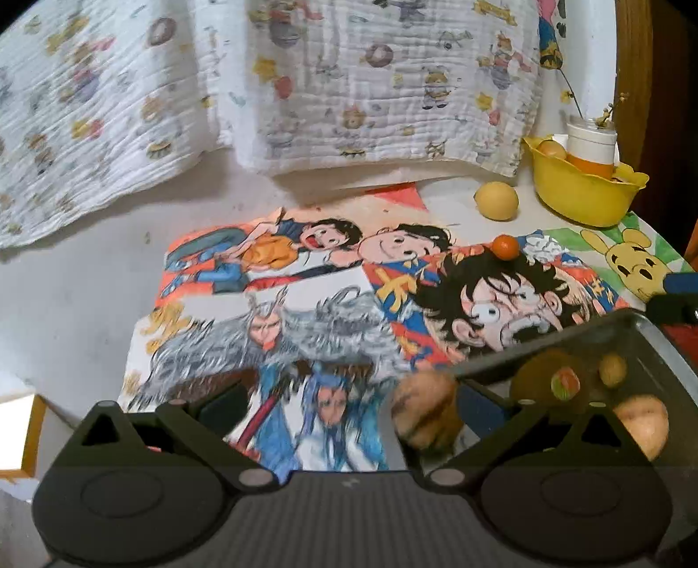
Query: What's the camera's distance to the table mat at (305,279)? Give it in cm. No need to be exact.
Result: 35 centimetres.
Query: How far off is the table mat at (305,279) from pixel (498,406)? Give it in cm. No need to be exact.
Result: 27 centimetres.
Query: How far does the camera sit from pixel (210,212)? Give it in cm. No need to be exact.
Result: 43 centimetres.
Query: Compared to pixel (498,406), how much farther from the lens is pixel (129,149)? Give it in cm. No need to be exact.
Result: 21 centimetres.
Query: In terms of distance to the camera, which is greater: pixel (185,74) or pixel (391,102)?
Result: Pixel (391,102).
